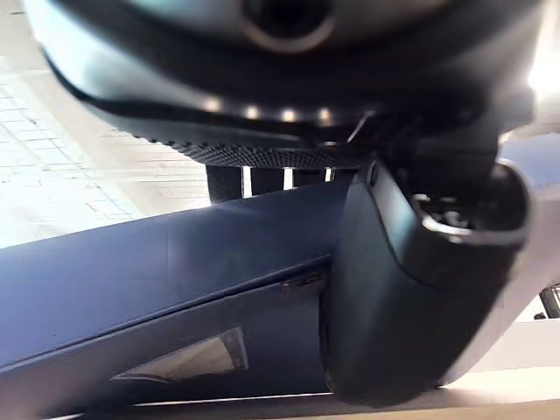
Question: Depth to the spot at (199, 257), please. [inches] Number only.
Answer: 3.0

Question: Depth to the spot at (248, 279), please. [inches] Number only.
Answer: 2.9

Question: Depth to the spot at (209, 339), please. [inches] Number only.
Answer: 3.2

Question: Depth to the spot at (300, 401), please. [inches] Number only.
Answer: 4.3

Question: Depth to the spot at (349, 195), please. [inches] Number only.
Answer: 2.5

Question: Depth to the spot at (273, 381), please. [inches] Number only.
Answer: 4.2

